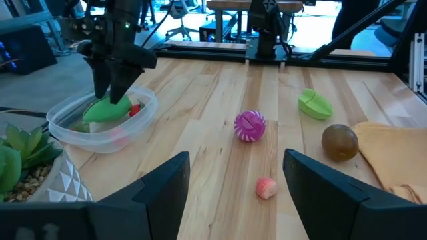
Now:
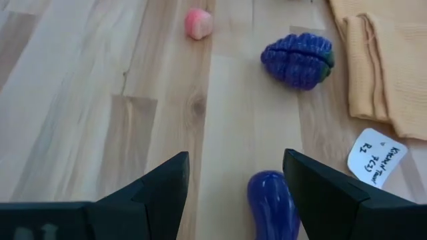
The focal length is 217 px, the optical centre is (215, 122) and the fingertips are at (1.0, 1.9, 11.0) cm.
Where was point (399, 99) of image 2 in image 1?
out of view
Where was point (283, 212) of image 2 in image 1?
out of view
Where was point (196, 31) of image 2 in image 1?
[265, 194]
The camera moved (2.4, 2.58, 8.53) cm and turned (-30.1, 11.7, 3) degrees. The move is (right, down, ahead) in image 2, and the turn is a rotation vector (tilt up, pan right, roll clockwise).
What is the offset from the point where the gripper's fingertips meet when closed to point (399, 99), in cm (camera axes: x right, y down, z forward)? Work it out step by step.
In image 1: out of view, so can't triangulate
Depth by eye ≈ 19.1 cm
Right of the camera ≈ 16.4 cm
Down from the camera ≈ -2.0 cm
Offset = (right, down, depth) - fingertips = (16.4, -2.0, 19.1) - (1.0, 1.9, 11.0) = (15.4, -3.9, 8.1) cm
Between the fingers? no
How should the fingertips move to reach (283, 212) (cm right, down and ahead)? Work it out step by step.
In image 1: out of view, so can't triangulate
Depth by eye ≈ 13.9 cm
Right of the camera = (x - centre x) × depth / focal length = (283 - 215) × 13.9 / 217 = 4.4 cm
Down from the camera = (y - centre y) × depth / focal length = (212 - 122) × 13.9 / 217 = 5.8 cm
Offset = (right, down, depth) - fingertips = (4.4, 5.8, 13.9) - (1.0, 1.9, 11.0) = (3.4, 3.9, 2.9) cm
Between the fingers? no
